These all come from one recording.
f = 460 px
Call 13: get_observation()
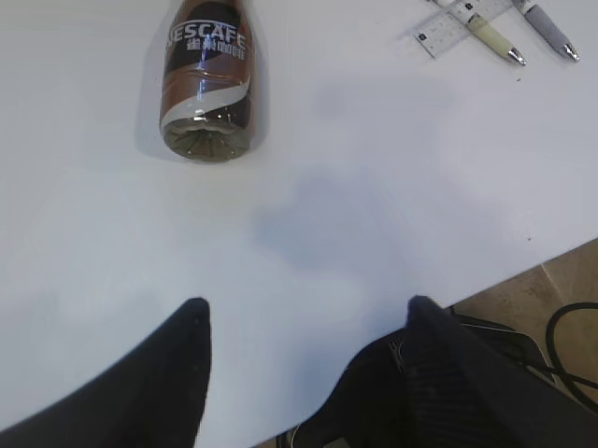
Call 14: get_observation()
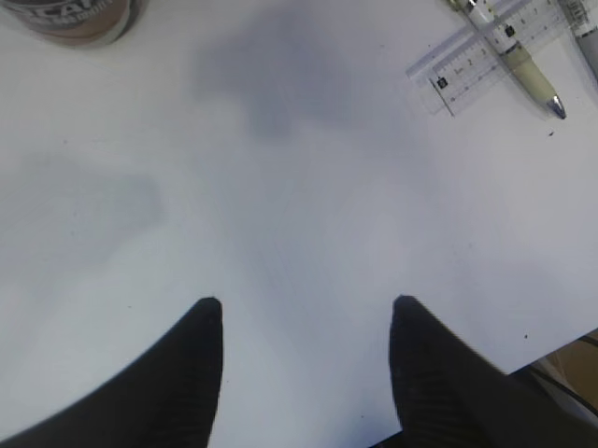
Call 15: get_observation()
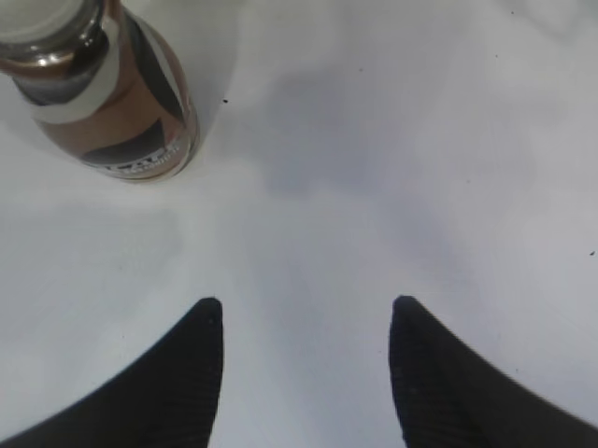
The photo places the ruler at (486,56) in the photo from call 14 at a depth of 268mm.
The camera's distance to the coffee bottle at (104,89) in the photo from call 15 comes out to 132mm.
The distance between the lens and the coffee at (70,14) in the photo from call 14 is 180mm.
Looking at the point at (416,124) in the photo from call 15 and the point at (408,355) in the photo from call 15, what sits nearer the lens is the point at (408,355) in the photo from call 15.
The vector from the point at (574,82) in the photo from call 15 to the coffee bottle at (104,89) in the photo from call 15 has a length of 275mm.
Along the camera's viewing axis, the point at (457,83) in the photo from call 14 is 266mm out.
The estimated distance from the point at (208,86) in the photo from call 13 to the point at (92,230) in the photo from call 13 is 122mm.
